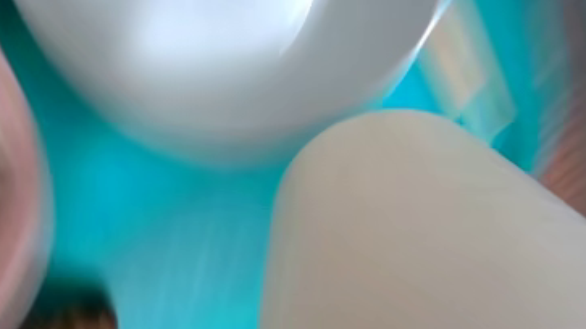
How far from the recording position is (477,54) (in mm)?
211

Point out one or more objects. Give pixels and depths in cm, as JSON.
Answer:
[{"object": "cup", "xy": [465, 287], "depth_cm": 6.6}, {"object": "pale blue bowl", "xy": [220, 13], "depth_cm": 16.3}]

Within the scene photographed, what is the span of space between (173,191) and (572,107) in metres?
0.183

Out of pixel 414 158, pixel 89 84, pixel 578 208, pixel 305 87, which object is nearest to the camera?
pixel 414 158

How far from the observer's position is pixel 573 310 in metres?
0.062

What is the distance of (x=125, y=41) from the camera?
153 mm

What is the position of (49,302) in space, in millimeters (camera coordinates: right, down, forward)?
(-81, 46, 165)

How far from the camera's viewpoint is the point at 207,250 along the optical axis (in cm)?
18.4

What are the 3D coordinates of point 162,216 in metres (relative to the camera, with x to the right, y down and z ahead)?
(-0.044, 0.018, 0.174)

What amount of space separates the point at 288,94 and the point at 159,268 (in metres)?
0.075

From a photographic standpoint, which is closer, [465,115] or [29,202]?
[29,202]

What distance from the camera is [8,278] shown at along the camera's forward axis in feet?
0.373

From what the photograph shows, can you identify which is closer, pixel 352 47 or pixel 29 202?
pixel 29 202

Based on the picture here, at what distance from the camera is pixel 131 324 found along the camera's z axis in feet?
0.591

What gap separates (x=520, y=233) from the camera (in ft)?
0.253

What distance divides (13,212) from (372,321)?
9.0 centimetres

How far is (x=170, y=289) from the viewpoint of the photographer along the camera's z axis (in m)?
0.183

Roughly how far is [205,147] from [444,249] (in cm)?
11.2
